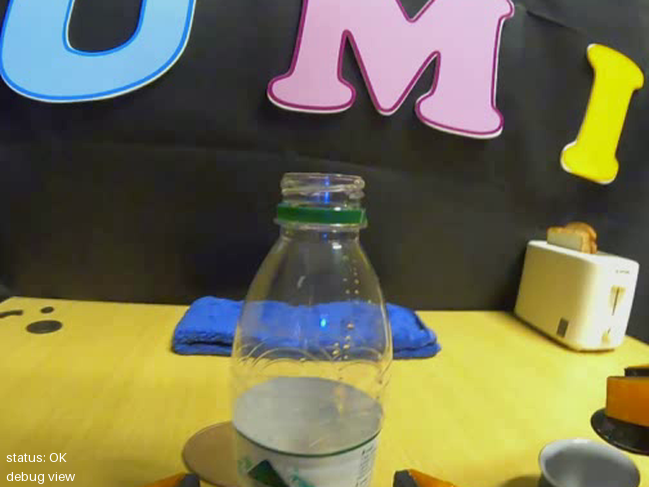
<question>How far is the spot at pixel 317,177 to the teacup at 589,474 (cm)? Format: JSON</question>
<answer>{"answer_cm": 28.0}</answer>
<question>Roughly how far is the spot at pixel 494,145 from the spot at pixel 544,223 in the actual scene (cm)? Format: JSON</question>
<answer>{"answer_cm": 20.4}</answer>
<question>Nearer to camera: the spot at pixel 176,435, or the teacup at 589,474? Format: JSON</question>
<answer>{"answer": "teacup at 589,474"}</answer>
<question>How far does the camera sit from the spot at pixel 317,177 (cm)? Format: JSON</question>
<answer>{"answer_cm": 13.3}</answer>
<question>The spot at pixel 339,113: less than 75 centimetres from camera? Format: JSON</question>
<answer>{"answer": true}</answer>
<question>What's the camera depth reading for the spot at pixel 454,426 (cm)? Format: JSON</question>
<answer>{"answer_cm": 33.4}</answer>
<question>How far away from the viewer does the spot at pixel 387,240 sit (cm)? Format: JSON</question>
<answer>{"answer_cm": 62.3}</answer>
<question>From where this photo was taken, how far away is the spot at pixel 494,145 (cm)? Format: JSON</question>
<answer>{"answer_cm": 60.6}</answer>
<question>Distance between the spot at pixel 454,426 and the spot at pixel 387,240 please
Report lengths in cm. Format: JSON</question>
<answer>{"answer_cm": 34.8}</answer>
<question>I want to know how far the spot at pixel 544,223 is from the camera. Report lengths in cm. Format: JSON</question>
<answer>{"answer_cm": 68.9}</answer>
